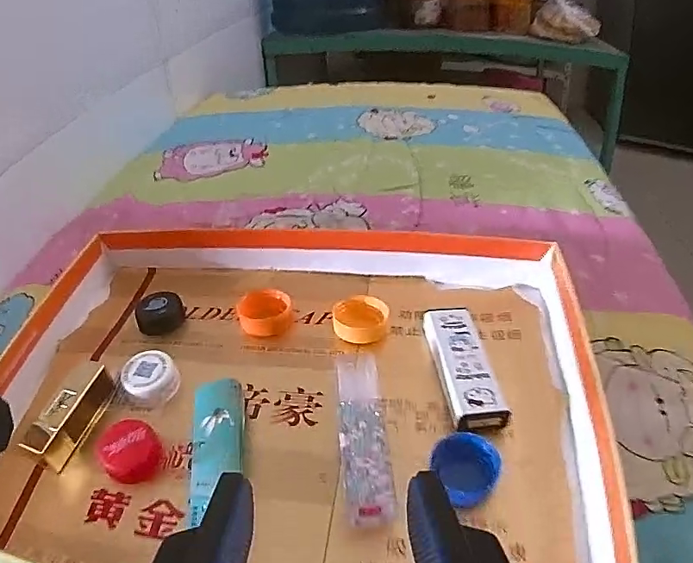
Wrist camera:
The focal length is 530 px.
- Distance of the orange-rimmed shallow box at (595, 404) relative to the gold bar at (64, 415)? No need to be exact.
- Straight line: 24 cm.
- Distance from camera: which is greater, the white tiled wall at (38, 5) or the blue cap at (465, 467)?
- Probably the white tiled wall.
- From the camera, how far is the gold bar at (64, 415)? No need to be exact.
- About 22 cm from the camera.
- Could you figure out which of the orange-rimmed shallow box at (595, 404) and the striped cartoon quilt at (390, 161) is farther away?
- Looks like the striped cartoon quilt.
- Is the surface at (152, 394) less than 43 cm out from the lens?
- Yes
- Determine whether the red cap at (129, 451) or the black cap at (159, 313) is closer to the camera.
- The red cap.
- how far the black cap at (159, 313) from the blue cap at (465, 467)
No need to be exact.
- Close to 19 cm.
